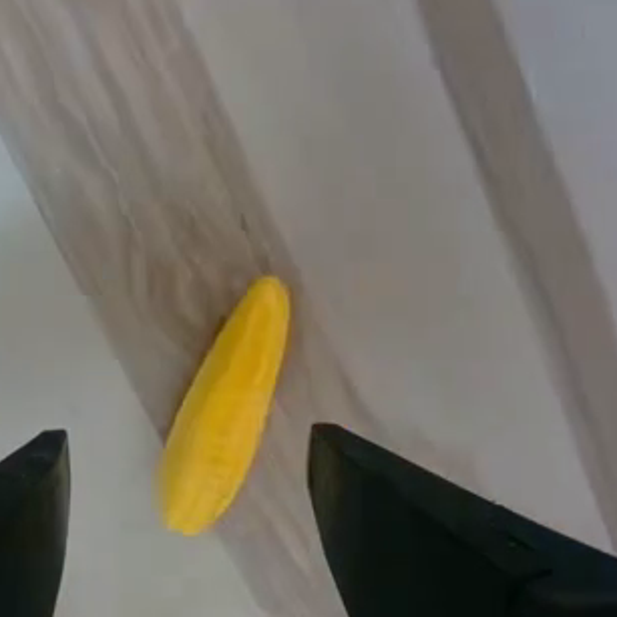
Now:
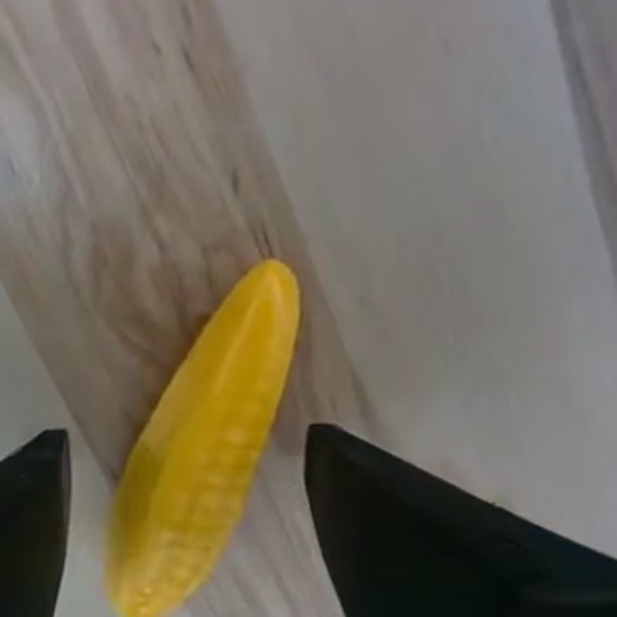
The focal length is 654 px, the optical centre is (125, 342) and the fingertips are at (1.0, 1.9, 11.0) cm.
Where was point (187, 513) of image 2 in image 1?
[215, 454]
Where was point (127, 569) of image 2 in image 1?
[173, 495]
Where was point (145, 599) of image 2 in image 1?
[187, 517]
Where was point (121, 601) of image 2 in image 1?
[169, 517]
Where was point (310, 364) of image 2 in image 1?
[302, 347]
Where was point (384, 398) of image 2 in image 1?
[361, 376]
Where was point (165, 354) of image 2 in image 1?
[197, 344]
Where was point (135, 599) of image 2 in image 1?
[179, 516]
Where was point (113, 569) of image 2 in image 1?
[163, 494]
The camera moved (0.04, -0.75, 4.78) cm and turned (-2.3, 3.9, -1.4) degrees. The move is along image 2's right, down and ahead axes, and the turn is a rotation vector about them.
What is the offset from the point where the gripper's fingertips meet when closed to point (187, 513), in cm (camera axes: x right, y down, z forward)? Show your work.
Same point in image 1: (215, 454)
Lens distortion: small
Corrected for the turn = (215, 454) rotated by (2.3, -3.9, 1.4) degrees = (167, 428)
Parallax in y = 428 − 513 = -85 px
Pixels from centre = 428 − 342 = 86 px
Depth = (focal length × move down − pixels from centre × move ahead) ÷ parallax = (654 × (-0.75) − 86 × 4.78) ÷ (-85) = (-490.5 − 411.08) ÷ (-85) = -901.58 ÷ (-85) = 10.6 cm
Right of the camera = (x − centre x) × depth ÷ focal length = (187 − 125) × 10.6 ÷ 654 = 1.0 cm
Down from the camera = (y − centre y) × depth ÷ focal length = (513 − 342) × 10.6 ÷ 654 = 2.8 cm
Offset = (right, down, depth) − fingertips = (1.0, 2.8, 10.6) − (1.0, 1.9, 11.0) = (0.0, 0.9, -0.4) cm
Between the fingers? yes
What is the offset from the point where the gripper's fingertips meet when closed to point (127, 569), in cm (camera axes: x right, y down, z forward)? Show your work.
Same point in image 1: (173, 495)
Lens distortion: small
Corrected for the turn = (173, 495) rotated by (2.3, -3.9, 1.4) degrees = (125, 468)
Parallax in y = 468 − 569 = -101 px
Pixels from centre = 468 − 342 = 126 px
Depth = (focal length × move down − pixels from centre × move ahead) ÷ parallax = (654 × (-0.75) − 126 × 4.78) ÷ (-101) = (-490.5 − 602.28) ÷ (-101) = -1092.78 ÷ (-101) = 10.8 cm
Right of the camera = (x − centre x) × depth ÷ focal length = (127 − 125) × 10.8 ÷ 654 = 0.0 cm
Down from the camera = (y − centre y) × depth ÷ focal length = (569 − 342) × 10.8 ÷ 654 = 3.7 cm
Offset = (right, down, depth) − fingertips = (0.0, 3.7, 10.8) − (1.0, 1.9, 11.0) = (-1.0, 1.8, -0.2) cm
Between the fingers? maybe
